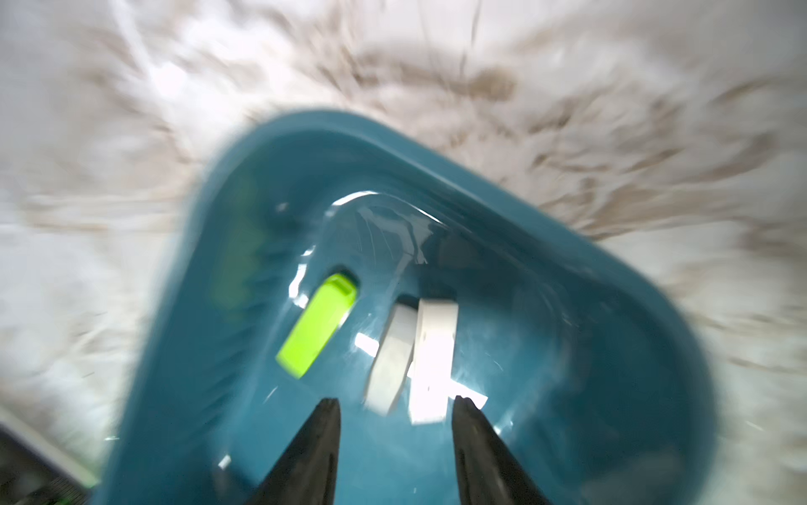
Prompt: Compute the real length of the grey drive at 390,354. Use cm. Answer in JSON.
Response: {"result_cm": 5.8}

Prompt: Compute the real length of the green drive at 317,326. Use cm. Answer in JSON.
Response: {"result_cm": 6.2}

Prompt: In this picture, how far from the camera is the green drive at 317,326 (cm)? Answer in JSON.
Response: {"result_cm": 14.9}

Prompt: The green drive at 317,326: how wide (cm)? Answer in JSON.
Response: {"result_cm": 1.9}

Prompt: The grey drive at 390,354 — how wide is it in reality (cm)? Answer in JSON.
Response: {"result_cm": 1.8}

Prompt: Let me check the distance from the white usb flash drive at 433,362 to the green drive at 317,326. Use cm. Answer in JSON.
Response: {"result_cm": 6.2}

